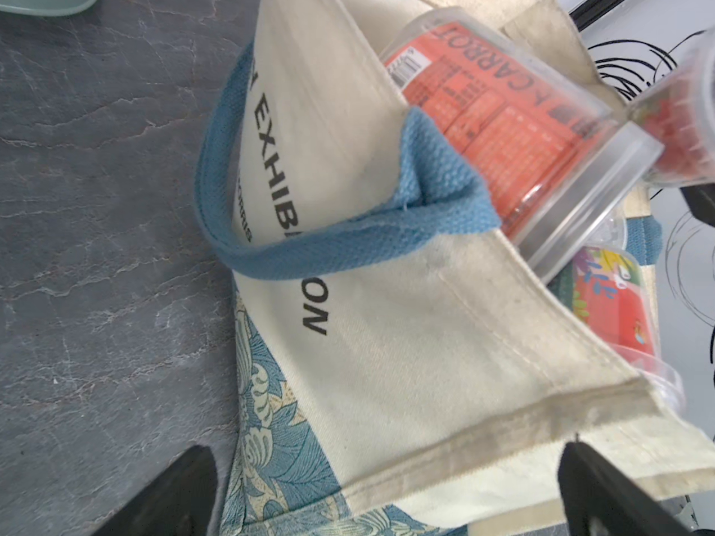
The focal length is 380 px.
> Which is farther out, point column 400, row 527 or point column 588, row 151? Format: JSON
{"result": "point column 400, row 527"}
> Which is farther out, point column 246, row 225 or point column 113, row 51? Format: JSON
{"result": "point column 113, row 51"}
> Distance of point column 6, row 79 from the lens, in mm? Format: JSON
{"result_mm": 229}
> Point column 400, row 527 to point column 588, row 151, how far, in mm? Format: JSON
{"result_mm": 213}
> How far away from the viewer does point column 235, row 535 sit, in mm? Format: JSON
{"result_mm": 233}
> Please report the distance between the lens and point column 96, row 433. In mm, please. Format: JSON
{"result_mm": 218}
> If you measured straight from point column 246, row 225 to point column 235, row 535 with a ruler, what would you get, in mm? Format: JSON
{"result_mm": 178}
